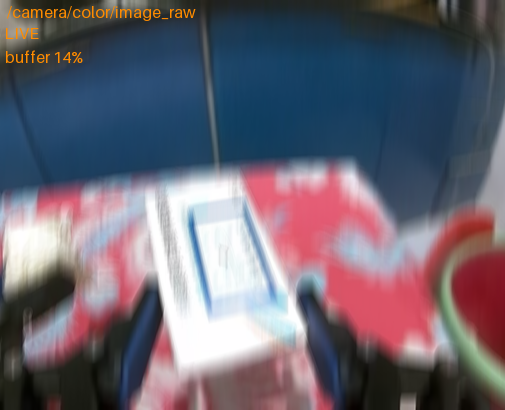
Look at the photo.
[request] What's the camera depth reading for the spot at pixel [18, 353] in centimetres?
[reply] 6.6
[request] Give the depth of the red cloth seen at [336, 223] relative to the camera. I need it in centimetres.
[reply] 29.5
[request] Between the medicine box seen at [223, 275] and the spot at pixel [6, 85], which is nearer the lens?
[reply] medicine box seen at [223, 275]
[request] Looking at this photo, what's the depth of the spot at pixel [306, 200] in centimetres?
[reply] 32.7
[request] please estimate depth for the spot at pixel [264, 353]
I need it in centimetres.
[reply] 8.9
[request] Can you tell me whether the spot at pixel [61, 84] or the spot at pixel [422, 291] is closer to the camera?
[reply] spot at pixel [422, 291]
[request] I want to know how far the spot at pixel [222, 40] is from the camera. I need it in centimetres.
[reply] 46.7
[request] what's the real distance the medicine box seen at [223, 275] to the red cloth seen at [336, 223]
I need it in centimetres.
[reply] 21.5
